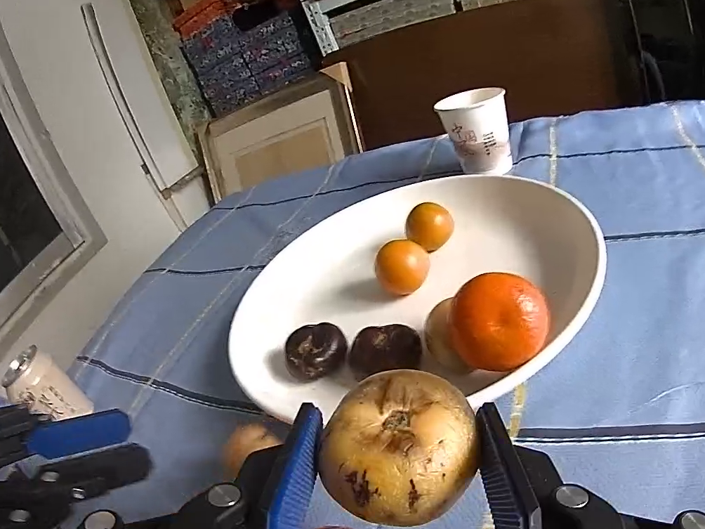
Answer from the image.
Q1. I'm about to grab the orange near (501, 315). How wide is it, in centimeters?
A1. 4.5 cm.

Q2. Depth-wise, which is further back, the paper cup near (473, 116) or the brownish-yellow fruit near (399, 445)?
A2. The paper cup.

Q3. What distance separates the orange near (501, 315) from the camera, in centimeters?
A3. 18.2 cm.

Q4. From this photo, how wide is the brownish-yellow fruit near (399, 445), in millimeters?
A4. 40 mm.

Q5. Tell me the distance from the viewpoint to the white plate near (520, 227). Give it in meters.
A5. 0.317 m.

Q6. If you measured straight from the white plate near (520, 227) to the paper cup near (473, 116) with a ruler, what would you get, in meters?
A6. 0.142 m.

